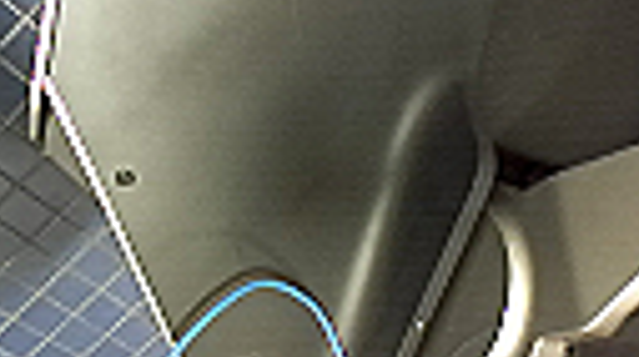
What's the depth to pixel <103, 304>, in m? Reply in plain English.
Answer:
The depth is 0.583 metres.
From this vantage point, how far off is pixel <344, 294>, in m? Reply in plain English.
Answer:
About 0.275 metres.
Which sits in front relative to the camera, pixel <636, 32> or pixel <163, 123>? Reply in plain English.
Answer:
Pixel <163, 123> is the nearer one.
Estimate the camera's range to pixel <586, 12>. In m, please. Reply in plain English.
Answer:
Pixel <586, 12> sits about 0.322 metres away.
I'd like the distance from the camera to pixel <394, 248>. In m, please. Reply in plain English.
Answer:
0.266 metres.
What's the distance from my viewpoint to pixel <218, 218>, in m? Reply in plain English.
Answer:
Its depth is about 0.249 metres.
